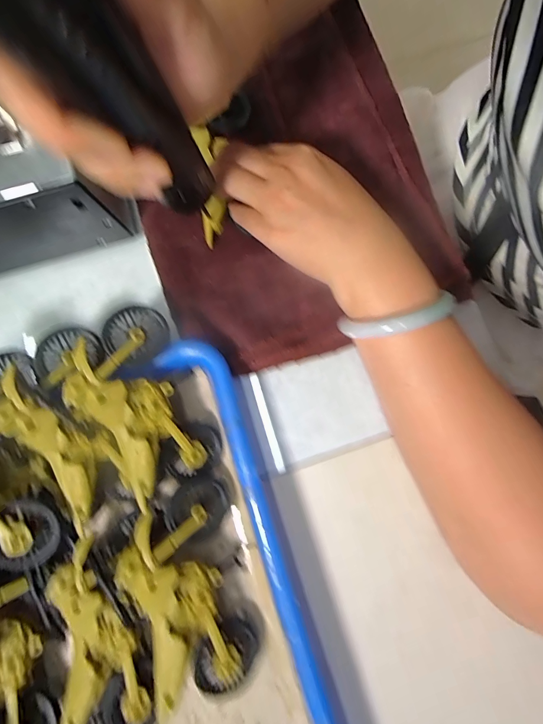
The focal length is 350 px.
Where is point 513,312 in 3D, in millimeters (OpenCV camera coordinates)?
(250, -52, 346)

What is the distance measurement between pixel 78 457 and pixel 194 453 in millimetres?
66

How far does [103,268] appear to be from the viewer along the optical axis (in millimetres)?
268

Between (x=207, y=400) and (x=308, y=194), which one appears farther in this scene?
(x=207, y=400)

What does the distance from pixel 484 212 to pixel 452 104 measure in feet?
0.446

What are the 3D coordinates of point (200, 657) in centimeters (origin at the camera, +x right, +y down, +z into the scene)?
(-4.0, 17.1, 22.8)

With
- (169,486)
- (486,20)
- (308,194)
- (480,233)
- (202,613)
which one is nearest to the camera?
(308,194)

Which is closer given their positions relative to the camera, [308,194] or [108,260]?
[308,194]

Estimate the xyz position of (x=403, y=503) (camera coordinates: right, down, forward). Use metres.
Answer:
(0.091, 0.095, 0.247)

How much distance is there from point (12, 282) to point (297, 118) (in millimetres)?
247

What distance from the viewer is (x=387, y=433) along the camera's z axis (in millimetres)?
249

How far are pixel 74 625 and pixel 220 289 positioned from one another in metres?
0.214

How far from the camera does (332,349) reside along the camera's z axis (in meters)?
0.250

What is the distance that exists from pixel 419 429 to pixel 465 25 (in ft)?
5.096

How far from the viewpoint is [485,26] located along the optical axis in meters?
1.059

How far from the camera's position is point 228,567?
0.233 metres

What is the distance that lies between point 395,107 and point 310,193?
142 mm

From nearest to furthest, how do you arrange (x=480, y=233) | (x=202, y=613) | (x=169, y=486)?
1. (x=202, y=613)
2. (x=169, y=486)
3. (x=480, y=233)

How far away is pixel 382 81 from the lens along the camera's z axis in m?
0.255

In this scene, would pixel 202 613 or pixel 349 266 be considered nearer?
pixel 349 266

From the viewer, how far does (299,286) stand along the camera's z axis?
0.819ft

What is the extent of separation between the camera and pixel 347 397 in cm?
25.4

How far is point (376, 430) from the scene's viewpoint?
0.821ft
